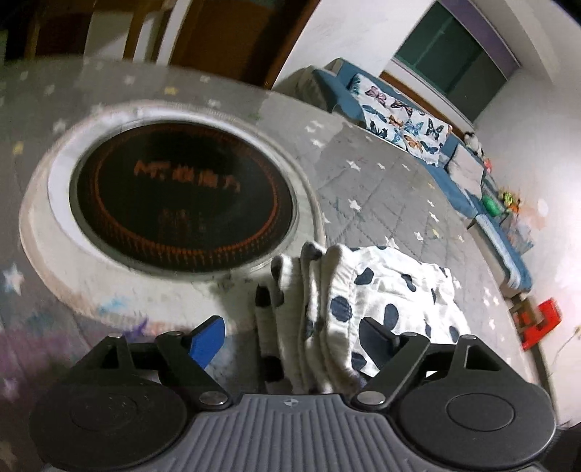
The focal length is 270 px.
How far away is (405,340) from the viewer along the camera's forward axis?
3.92 inches

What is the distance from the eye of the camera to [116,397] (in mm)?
51

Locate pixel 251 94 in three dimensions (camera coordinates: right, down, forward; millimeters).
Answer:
(-77, -306, 442)

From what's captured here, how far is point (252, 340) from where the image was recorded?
178 millimetres

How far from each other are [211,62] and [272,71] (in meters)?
0.545

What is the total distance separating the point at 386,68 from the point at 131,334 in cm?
293.6

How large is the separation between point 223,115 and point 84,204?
24.7 cm

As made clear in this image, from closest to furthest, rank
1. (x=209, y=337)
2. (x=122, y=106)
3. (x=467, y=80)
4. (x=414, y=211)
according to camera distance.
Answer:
(x=209, y=337)
(x=122, y=106)
(x=414, y=211)
(x=467, y=80)

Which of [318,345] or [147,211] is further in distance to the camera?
[147,211]

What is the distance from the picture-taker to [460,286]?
0.364 metres

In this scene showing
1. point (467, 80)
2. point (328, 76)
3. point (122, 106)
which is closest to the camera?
point (122, 106)

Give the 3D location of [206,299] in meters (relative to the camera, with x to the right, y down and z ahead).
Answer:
(-0.060, 0.031, 0.182)

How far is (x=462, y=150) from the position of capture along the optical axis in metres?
2.302

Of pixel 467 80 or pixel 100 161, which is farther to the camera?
pixel 467 80

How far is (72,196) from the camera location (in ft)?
0.560

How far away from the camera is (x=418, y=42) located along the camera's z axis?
204.8cm

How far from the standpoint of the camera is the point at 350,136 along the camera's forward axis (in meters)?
0.522

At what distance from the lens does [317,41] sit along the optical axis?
1.588m

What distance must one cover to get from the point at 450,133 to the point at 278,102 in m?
2.609

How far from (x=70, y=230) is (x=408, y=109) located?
244.2 centimetres

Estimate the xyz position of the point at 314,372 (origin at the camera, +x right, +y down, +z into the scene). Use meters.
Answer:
(0.012, 0.065, 0.141)

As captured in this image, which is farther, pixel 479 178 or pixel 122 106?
pixel 479 178

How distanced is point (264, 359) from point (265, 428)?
12.6 centimetres
